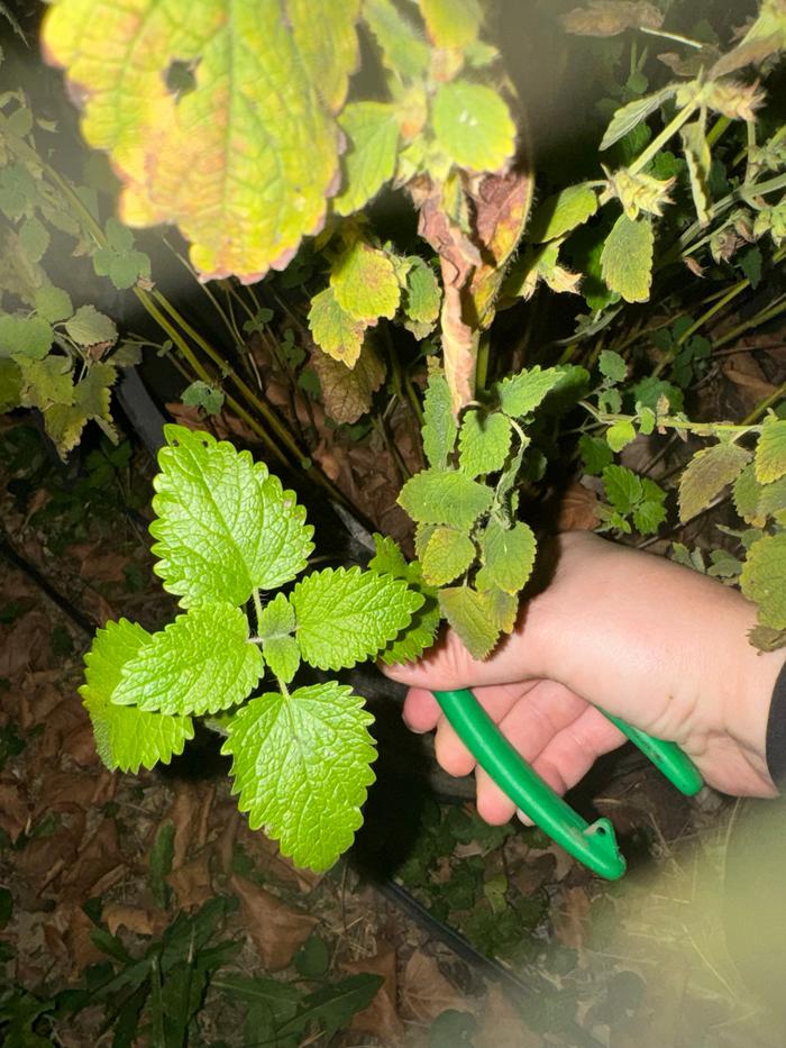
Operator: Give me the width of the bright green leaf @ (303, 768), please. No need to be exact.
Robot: 2 in.
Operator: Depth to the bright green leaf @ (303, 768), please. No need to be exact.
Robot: 16 in.
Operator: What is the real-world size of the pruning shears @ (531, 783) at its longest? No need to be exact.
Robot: 8 in.
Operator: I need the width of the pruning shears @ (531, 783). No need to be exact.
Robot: 2 in.
